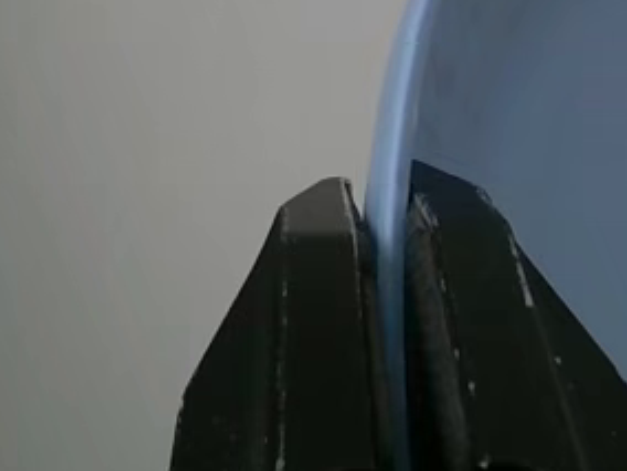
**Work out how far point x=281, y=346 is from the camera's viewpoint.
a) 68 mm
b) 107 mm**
a)

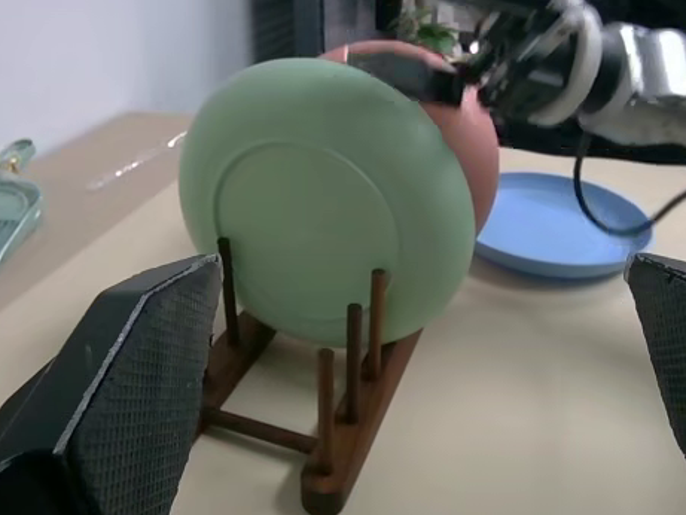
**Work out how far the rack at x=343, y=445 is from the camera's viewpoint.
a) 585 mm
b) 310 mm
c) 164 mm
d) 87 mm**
b)

